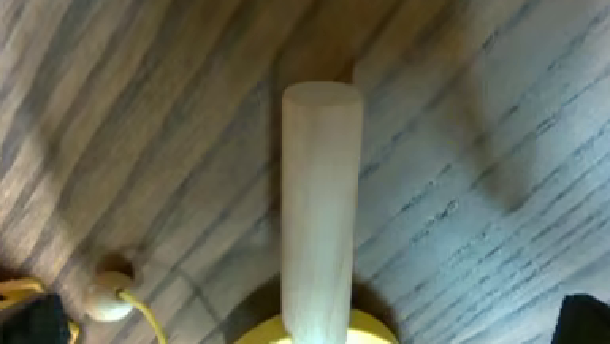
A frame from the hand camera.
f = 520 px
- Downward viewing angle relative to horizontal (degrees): 60
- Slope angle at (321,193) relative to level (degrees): 7
